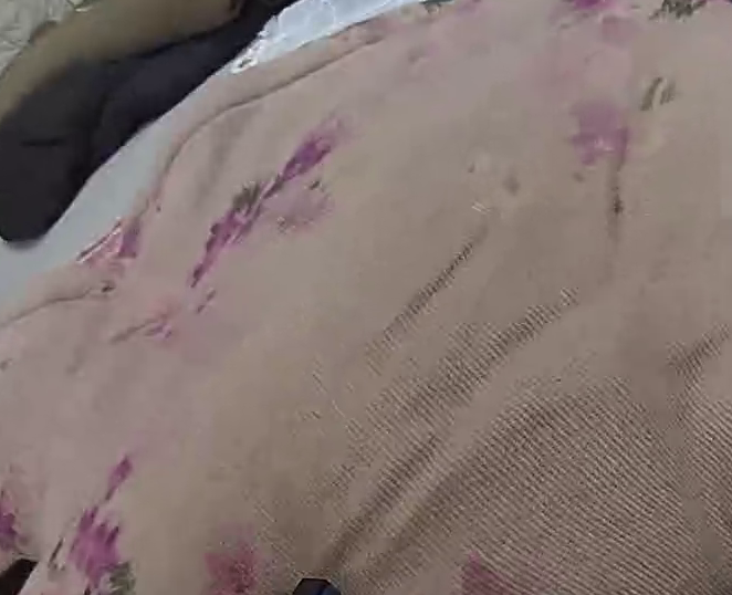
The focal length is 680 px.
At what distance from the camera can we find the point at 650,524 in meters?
0.09

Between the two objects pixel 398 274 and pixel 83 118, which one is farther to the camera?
pixel 83 118

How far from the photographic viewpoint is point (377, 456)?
0.11 meters

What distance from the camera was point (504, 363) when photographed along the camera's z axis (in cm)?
11.2

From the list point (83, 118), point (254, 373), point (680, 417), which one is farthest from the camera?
point (83, 118)

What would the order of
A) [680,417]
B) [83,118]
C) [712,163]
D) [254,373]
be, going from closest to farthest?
1. [680,417]
2. [712,163]
3. [254,373]
4. [83,118]

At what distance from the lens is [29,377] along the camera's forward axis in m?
0.31

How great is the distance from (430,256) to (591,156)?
39 mm

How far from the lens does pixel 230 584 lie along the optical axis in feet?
0.39

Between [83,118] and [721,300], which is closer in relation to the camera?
[721,300]

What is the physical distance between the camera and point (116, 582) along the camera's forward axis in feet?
0.45

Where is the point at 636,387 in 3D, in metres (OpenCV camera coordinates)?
(0.042, 0.014, 0.100)

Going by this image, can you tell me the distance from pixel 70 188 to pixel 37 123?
104 millimetres

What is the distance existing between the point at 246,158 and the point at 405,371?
17.9 cm

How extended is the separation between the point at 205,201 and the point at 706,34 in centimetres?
20.3

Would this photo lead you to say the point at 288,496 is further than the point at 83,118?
No

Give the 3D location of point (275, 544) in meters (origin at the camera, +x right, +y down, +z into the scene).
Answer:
(-0.018, 0.043, 0.117)

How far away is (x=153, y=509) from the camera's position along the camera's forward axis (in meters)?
0.14

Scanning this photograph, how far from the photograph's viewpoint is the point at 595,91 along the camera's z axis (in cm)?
14.8

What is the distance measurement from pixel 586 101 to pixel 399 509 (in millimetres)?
99

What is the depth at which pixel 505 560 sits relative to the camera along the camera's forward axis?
100 mm

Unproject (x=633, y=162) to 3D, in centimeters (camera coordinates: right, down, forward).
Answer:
(5.2, -2.8, 12.7)

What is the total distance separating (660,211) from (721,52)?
5.5cm
